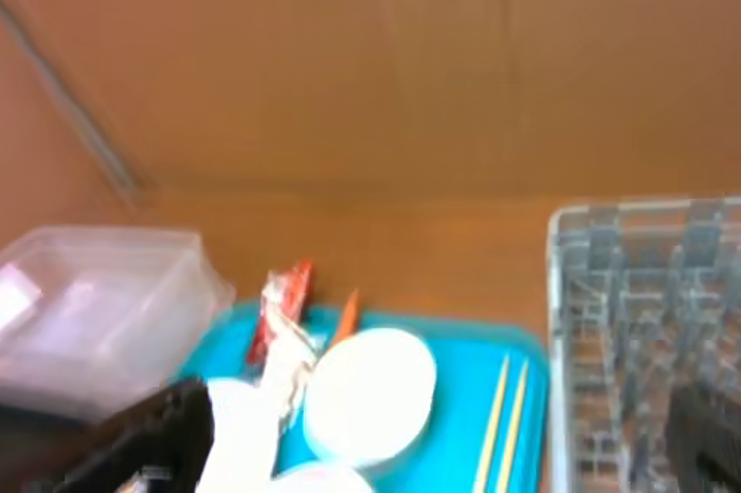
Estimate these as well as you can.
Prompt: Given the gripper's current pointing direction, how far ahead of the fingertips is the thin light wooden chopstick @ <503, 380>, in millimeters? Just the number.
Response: 284

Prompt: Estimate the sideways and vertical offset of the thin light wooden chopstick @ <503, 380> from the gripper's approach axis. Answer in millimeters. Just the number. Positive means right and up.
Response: (61, -253)

